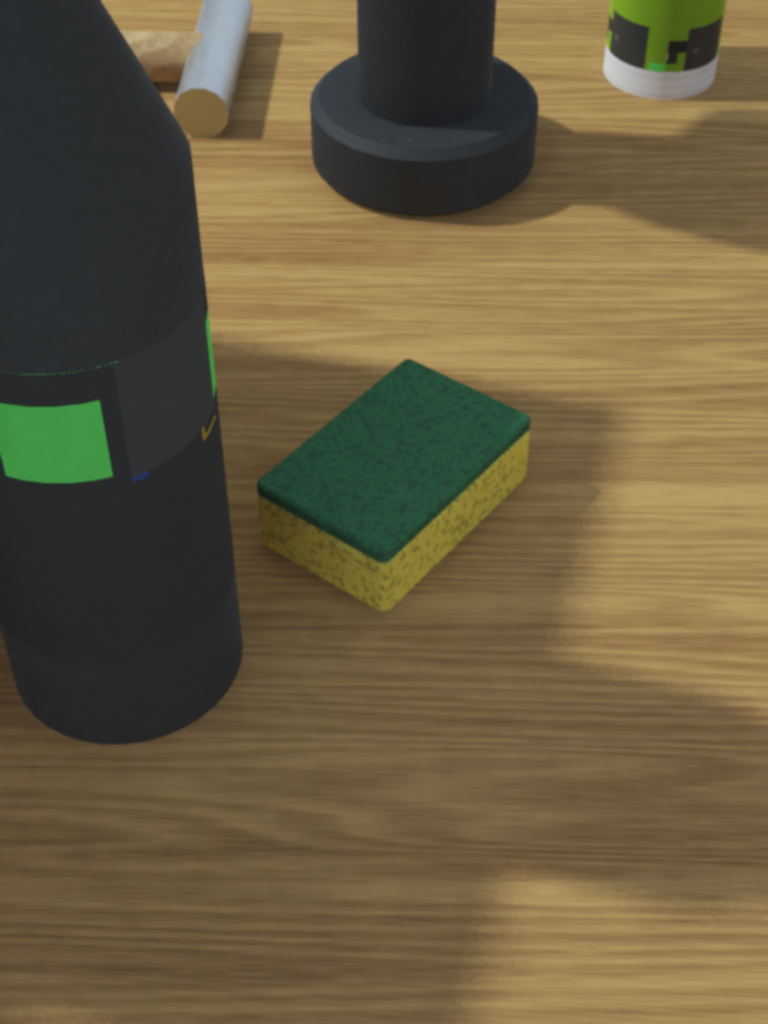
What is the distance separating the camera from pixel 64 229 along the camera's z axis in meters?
0.35

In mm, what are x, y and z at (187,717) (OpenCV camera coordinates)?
(-62, 65, 479)

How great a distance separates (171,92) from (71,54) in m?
0.45

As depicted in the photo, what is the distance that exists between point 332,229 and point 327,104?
0.198 ft

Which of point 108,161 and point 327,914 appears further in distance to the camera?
point 327,914

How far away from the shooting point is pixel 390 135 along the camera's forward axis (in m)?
0.67

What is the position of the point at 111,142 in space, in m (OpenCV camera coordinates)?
(-0.063, -0.085, 0.347)

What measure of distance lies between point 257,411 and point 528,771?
0.20 m

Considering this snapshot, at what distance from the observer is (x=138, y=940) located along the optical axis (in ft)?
1.40

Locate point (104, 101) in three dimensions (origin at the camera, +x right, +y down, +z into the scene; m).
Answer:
(-0.064, -0.094, 0.344)

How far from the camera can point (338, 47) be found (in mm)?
804

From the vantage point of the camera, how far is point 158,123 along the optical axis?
0.36 metres

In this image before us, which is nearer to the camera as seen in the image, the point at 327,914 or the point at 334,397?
the point at 327,914

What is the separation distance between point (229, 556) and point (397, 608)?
77 mm

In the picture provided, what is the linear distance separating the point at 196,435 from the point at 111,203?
0.08 meters

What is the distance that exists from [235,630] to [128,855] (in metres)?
0.08

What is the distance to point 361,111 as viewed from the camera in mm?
688

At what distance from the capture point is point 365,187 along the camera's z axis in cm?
68.2

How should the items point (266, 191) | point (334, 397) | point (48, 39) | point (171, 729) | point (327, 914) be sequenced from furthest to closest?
point (266, 191) → point (334, 397) → point (171, 729) → point (327, 914) → point (48, 39)

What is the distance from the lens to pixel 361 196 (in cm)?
68.7

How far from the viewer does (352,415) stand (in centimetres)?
54.2

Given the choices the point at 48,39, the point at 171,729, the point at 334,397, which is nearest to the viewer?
the point at 48,39

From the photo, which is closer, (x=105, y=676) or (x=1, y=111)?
(x=1, y=111)
